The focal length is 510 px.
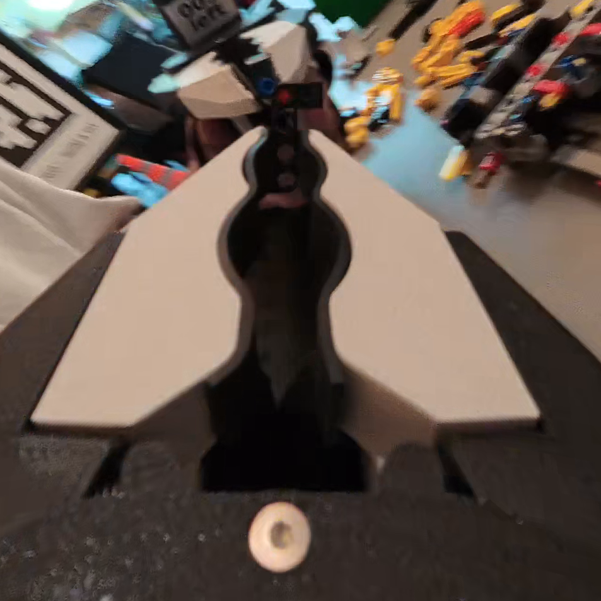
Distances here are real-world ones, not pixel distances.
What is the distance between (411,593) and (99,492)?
35 millimetres

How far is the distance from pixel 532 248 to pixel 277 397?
126mm

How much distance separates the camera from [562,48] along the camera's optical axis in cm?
18.9

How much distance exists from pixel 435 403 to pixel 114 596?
0.041m

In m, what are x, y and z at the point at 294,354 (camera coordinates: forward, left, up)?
(0.256, 0.003, -0.022)

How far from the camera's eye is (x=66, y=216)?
1.486 feet

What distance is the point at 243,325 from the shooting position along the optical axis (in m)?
0.079

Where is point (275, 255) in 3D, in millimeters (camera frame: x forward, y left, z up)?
(325, 16, 32)

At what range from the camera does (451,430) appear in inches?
2.70

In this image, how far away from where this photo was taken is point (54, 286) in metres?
0.085

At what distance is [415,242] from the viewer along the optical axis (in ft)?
0.306

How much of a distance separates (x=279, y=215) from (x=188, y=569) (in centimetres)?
31.3

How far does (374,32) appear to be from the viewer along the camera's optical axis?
1.555 ft

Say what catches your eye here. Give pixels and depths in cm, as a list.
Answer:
- black beam (285, 157): 13.8 cm

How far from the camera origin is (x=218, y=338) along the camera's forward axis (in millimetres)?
78
